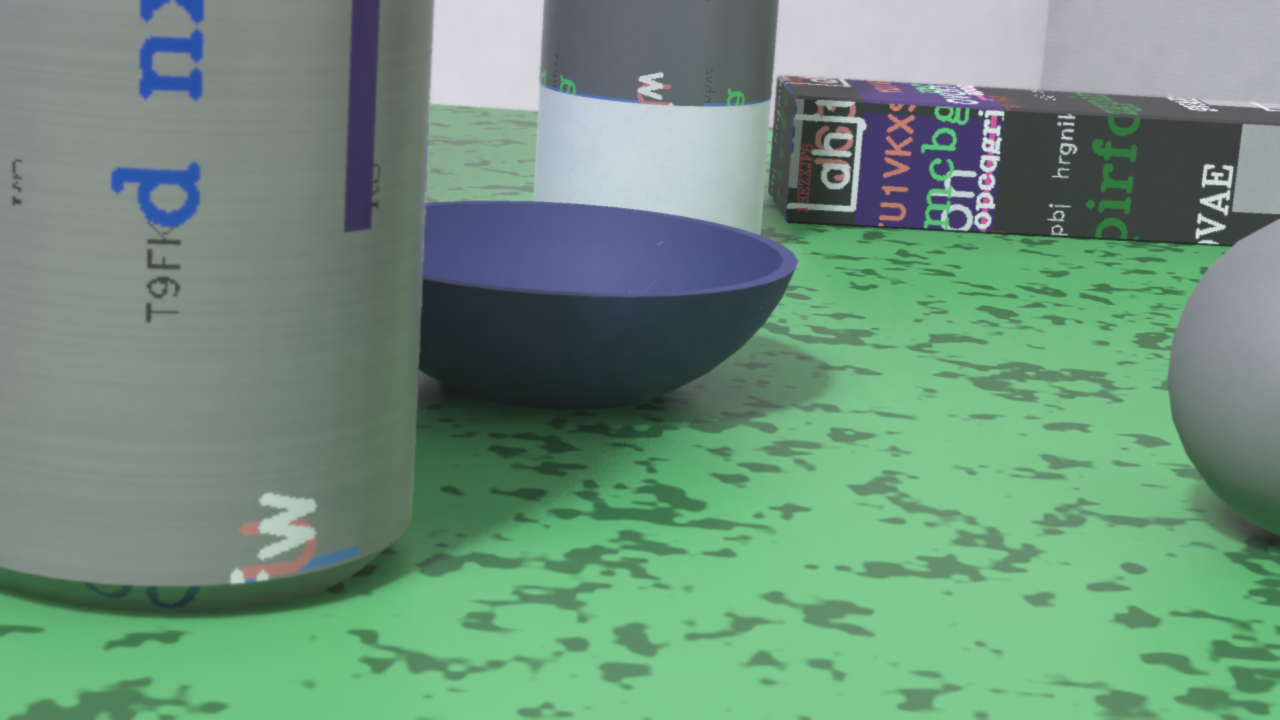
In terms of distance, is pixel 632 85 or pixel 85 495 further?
pixel 632 85

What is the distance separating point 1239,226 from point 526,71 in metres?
3.235

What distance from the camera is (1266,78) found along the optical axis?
13.785 ft

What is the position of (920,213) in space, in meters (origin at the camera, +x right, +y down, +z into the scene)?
(0.078, -0.041, 0.674)

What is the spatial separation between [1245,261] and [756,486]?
91 mm

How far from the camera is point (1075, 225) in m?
0.677

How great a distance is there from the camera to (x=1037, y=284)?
0.611 metres

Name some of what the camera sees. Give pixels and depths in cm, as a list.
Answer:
- bowl (581, 328): 43.4 cm

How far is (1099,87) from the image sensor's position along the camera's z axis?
4501 millimetres

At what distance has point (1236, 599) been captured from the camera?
1.237 ft

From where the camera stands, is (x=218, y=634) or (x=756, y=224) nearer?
(x=218, y=634)

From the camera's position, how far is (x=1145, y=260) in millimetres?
653

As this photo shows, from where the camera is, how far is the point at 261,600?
345mm

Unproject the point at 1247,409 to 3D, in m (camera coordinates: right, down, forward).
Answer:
(0.097, 0.008, 0.385)

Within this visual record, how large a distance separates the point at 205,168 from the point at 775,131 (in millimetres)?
399

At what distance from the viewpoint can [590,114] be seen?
1.972ft

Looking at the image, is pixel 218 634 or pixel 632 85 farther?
pixel 632 85

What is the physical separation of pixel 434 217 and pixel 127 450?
0.186 meters
